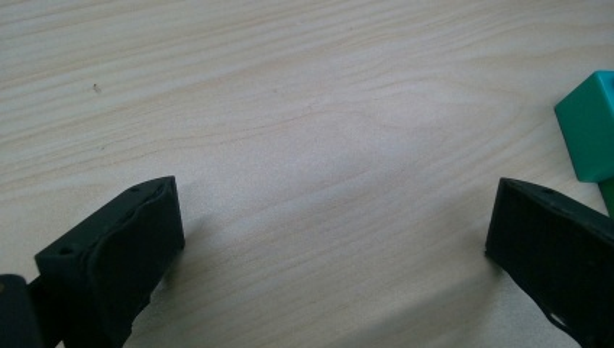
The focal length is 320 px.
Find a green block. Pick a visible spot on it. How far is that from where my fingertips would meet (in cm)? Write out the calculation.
Where the fingertips would meet: pixel (333, 195), depth ≈ 11.4 cm
Green block: pixel (585, 110), depth ≈ 10.4 cm
Ahead = object depth − fingertip depth = 10.4 − 11.4 = -1.0 cm
Right of the fingertips ≈ 8.4 cm
Down from the fingertips ≈ -2.9 cm
Straight-line distance = √(ahead² + right² + down²) = √((-1.0)² + 8.4² + (-2.9)²) = 8.9 cm
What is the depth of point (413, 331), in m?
0.09
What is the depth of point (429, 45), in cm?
13.3
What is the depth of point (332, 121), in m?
0.12
